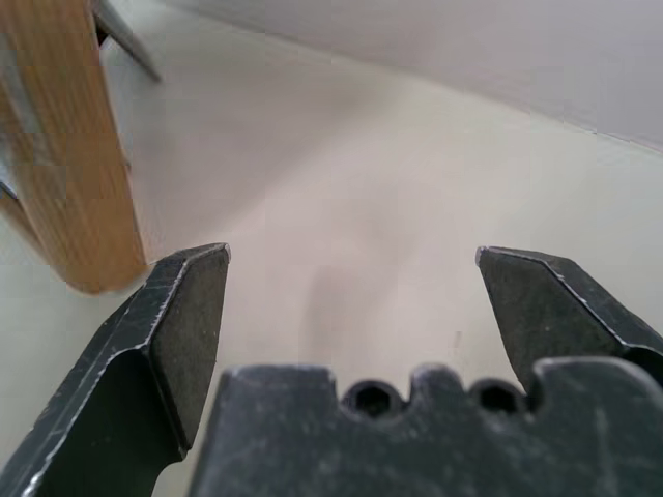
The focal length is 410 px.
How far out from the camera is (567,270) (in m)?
0.075

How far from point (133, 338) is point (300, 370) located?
25 millimetres

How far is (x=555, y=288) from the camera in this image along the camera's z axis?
7.3 centimetres

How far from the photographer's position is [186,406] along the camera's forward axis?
6.9cm

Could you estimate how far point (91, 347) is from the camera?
5.9cm

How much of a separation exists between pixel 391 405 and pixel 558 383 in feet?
0.072

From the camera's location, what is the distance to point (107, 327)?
0.062 meters

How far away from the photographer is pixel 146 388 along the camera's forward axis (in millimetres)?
61

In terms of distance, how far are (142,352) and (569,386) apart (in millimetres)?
58

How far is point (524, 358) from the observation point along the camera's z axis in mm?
82

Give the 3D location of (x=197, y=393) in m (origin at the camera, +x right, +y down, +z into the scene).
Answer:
(-0.023, 0.027, 0.074)

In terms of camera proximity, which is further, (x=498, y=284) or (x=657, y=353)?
(x=498, y=284)

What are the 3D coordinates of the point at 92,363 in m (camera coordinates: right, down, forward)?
(-0.033, 0.016, 0.057)

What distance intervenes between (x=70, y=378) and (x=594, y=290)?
8.3 centimetres

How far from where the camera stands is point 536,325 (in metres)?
0.079

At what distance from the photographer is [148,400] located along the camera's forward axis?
6.2 centimetres

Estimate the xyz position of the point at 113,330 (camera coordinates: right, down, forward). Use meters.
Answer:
(-0.032, 0.013, 0.061)

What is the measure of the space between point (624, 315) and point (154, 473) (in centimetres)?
7.8

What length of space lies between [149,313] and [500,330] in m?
0.074
